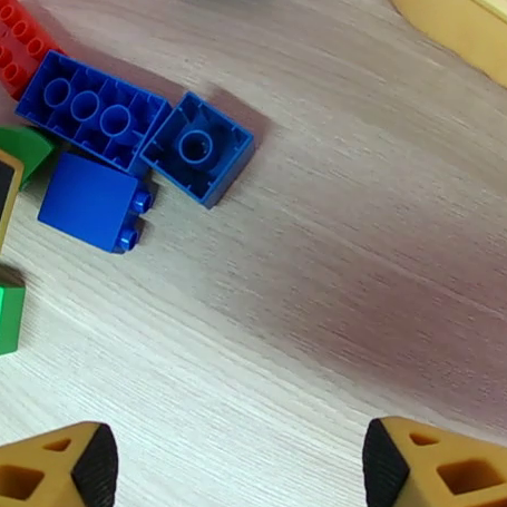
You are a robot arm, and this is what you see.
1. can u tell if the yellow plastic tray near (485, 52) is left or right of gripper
right
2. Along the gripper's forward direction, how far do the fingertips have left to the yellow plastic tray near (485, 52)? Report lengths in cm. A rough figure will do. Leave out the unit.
12
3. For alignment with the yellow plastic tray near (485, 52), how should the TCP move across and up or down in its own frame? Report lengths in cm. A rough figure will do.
right 10 / up 7
